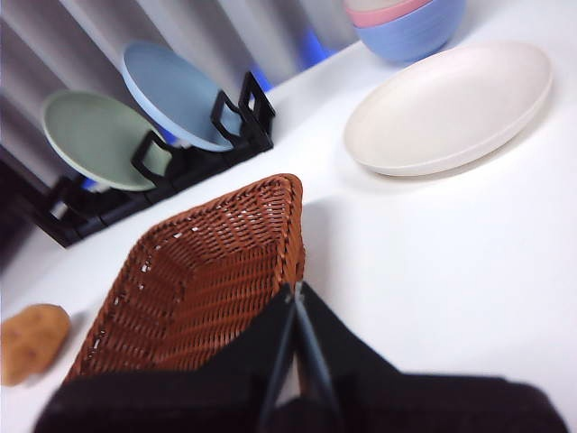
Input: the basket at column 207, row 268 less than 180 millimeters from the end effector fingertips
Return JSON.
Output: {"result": false}
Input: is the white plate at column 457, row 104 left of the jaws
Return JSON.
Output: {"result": false}
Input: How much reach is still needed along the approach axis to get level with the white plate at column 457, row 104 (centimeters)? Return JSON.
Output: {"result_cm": 33.0}
